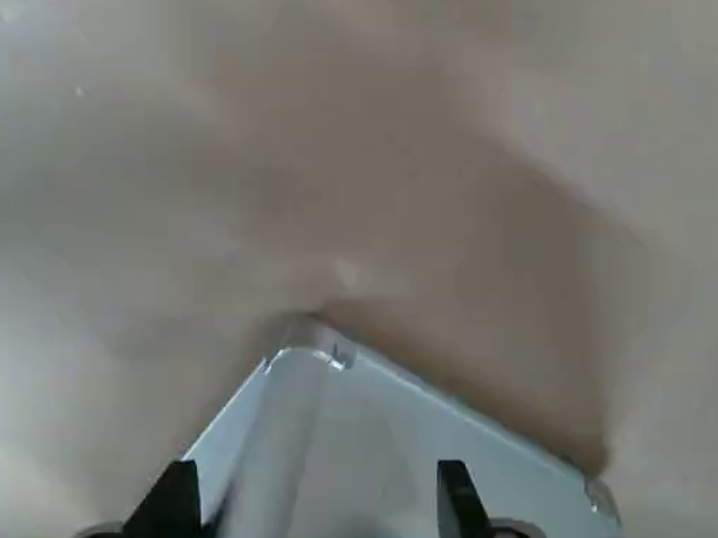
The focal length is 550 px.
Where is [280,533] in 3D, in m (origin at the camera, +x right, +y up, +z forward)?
(-0.019, -0.066, 0.135)

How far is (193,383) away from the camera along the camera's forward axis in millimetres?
235

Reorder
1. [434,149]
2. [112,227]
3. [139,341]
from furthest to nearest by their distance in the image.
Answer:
[139,341] → [112,227] → [434,149]

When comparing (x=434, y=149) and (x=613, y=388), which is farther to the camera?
(x=613, y=388)

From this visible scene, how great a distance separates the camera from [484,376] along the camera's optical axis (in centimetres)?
21.2

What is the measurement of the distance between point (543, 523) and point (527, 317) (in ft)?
0.263

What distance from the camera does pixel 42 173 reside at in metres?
0.185

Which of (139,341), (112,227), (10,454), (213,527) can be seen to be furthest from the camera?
(10,454)

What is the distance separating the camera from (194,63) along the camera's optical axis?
0.517ft

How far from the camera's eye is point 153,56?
6.22 inches

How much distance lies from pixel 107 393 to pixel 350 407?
0.123 metres

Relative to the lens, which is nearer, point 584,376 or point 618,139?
point 618,139

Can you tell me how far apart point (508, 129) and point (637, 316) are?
82mm

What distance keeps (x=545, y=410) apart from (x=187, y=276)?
0.486 ft

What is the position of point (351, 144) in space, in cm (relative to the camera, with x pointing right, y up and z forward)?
(-0.2, 3.7, 16.6)

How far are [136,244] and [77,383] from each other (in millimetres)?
90

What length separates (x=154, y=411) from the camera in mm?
250

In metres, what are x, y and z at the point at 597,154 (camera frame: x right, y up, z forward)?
(0.068, 0.032, 0.158)

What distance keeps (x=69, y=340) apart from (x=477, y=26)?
0.198m

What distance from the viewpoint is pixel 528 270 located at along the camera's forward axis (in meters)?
0.183

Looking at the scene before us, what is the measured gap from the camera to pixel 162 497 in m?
0.123

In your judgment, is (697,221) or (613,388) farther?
(613,388)

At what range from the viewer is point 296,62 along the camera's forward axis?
0.154m
